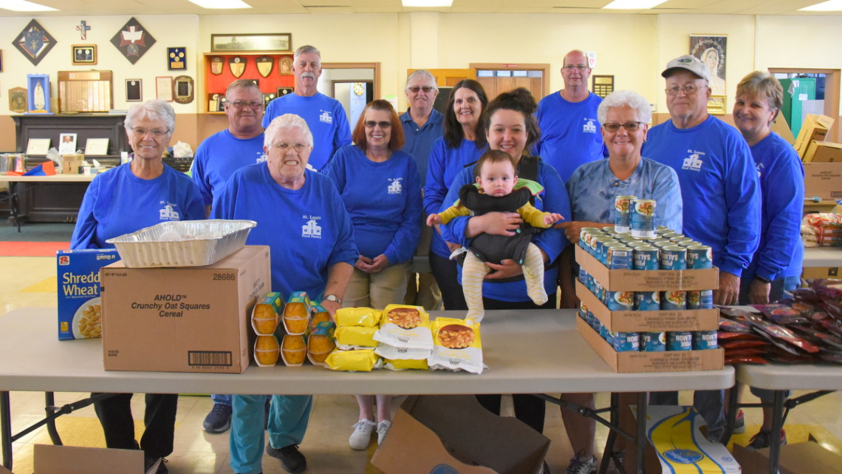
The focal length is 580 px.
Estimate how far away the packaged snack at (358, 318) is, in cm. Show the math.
Opposite edges: (334, 317), (381, 317)
True span ≈ 14.4 cm
Span in the image = 381 - 334 = 47 px
Distance from the camera = focal length · true span / span in the image = 580 · 14.4 / 47 = 177.7 cm
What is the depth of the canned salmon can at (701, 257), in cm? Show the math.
Opposite edges: (686, 256), (712, 256)
True span ≈ 7.2 cm
Span in the image = 712 - 686 = 26 px
Distance from the camera = focal length · true span / span in the image = 580 · 7.2 / 26 = 160.6 cm
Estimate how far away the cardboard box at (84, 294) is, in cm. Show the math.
Opposite edges: (89, 248), (89, 338)
True span ≈ 29.6 cm
Span in the image = 338 - 248 = 90 px
Distance from the camera = focal length · true span / span in the image = 580 · 29.6 / 90 = 190.8 cm
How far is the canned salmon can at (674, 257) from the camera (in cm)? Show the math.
Opposite edges: (660, 257), (686, 257)
True span ≈ 7.2 cm
Span in the image = 686 - 660 = 26 px
Distance from the camera = focal length · true span / span in the image = 580 · 7.2 / 26 = 160.6 cm
